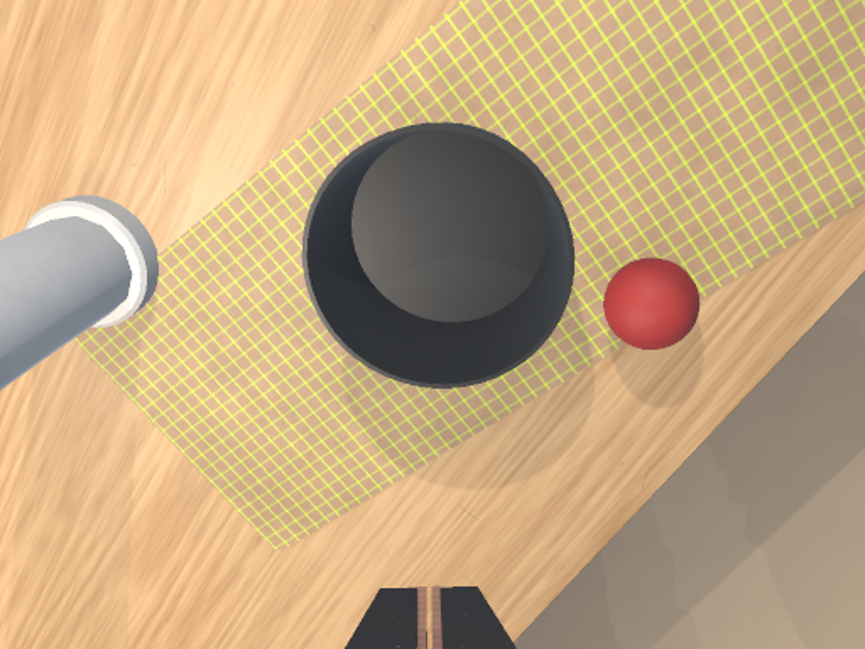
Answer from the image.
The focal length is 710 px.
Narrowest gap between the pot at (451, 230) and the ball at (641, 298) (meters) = 0.034
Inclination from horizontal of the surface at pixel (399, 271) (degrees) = 0
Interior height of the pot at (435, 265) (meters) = 0.077
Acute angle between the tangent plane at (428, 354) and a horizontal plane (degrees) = 84
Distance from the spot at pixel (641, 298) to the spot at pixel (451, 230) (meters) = 0.125
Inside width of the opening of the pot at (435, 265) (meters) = 0.143
